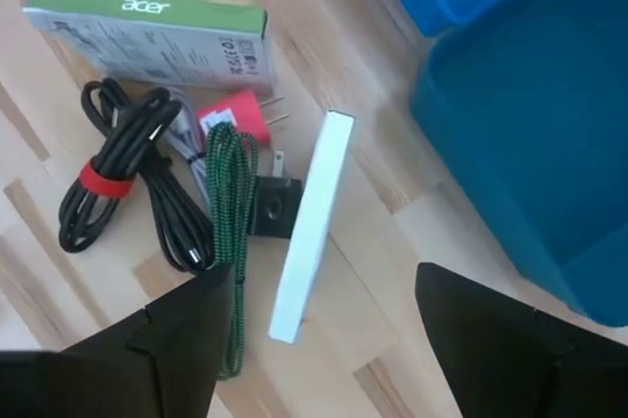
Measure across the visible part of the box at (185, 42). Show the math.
Real size ≈ 11.7 cm
Opposite edges: (46, 32), (268, 48)
Apparent size = √((268 − 46)² + (48 − 32)²) = 223 px
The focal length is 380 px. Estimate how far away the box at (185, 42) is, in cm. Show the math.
Distance from the camera = focal length × real size ÷ apparent size = 380 × 11.7 ÷ 223 = 19.9 cm
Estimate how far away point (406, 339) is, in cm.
27.2
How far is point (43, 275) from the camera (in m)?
0.27
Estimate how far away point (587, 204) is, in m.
0.27
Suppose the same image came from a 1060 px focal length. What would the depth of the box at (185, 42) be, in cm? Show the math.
Distance from the camera = focal length × real size ÷ apparent size = 1060 × 11.7 ÷ 223 = 55.6 cm
